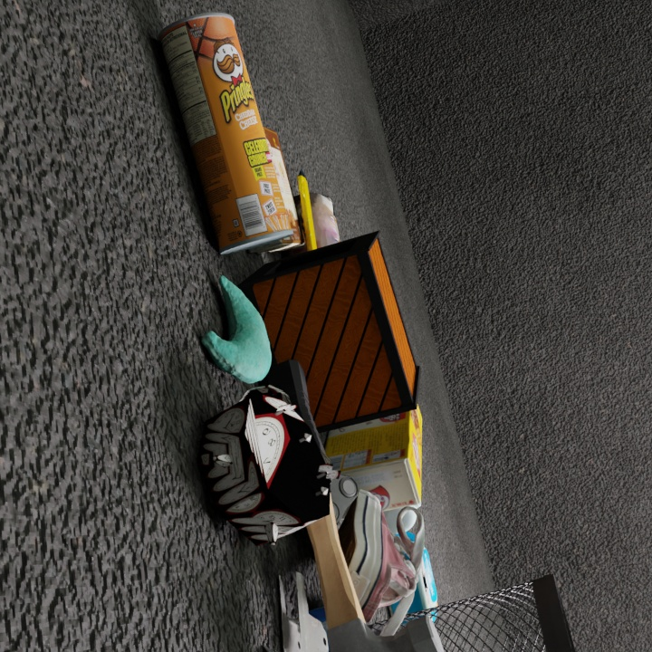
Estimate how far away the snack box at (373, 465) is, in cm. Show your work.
Edges: (388, 416), (388, 510)
Real size across the view ≈ 11.8 cm
Apparent size = 510 − 416 = 94 px
Focal length ≈ 830 px
Depth = focal length × real size ÷ apparent size = 830 × 11.8 ÷ 94 = 104.2 cm
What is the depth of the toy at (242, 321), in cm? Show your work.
Edges: (220, 276), (253, 383)
Real size across the view ≈ 10.2 cm
Apparent size = √((253 − 220)² + (383 − 276)²) = 112 px
Depth = focal length × real size ÷ apparent size = 830 × 10.2 ÷ 112 = 75.6 cm
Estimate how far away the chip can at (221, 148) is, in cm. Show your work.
Edges: (195, 16), (260, 252)
Real size across the view ≈ 23.7 cm
Apparent size = √((260 − 195)² + (252 − 16)²) = 245 px
Depth = focal length × real size ÷ apparent size = 830 × 23.7 ÷ 245 = 80.3 cm
